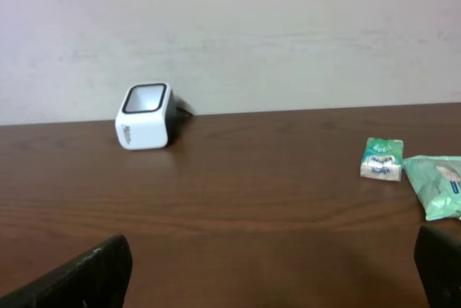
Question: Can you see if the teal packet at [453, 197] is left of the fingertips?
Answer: No

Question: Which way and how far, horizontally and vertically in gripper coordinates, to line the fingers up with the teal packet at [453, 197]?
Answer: 206 mm right and 99 mm down.

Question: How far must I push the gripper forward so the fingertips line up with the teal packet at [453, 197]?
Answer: 189 mm forward.

